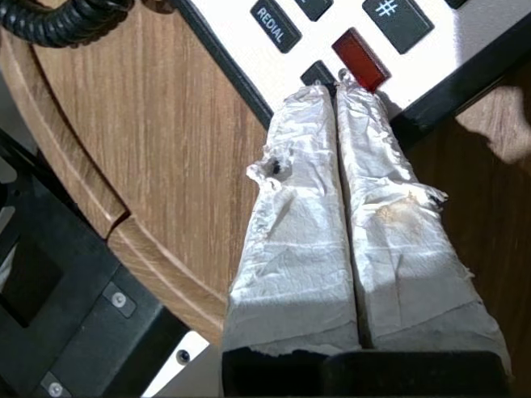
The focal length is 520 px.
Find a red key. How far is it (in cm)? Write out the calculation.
Position in the image: (360, 59)
Opposite edges: (341, 36), (380, 86)
Apparent span = √((380 − 341)² + (86 − 36)²) = 63 px
Physical span ≈ 1.5 cm
Depth = focal length × physical span ÷ apparent span = 520 × 1.5 ÷ 63 = 12.4 cm
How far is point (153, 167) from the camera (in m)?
0.211
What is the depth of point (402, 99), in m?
0.120
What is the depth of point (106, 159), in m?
0.219
